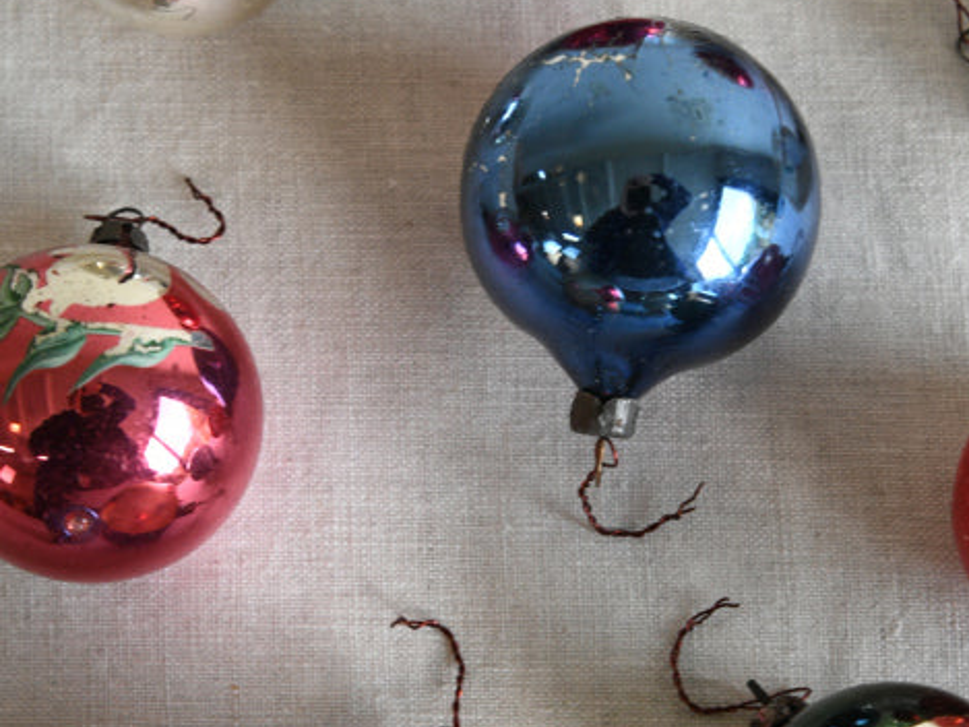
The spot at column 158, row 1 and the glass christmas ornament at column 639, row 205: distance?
approx. 9.5 centimetres
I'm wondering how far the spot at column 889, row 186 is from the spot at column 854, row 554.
approx. 6.8 centimetres
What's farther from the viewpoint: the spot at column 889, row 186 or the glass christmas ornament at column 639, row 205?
the spot at column 889, row 186
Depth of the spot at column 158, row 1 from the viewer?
approx. 39.5 centimetres
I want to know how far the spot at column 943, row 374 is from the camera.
approx. 41.6 centimetres
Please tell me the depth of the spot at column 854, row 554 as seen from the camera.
approx. 40.9 centimetres
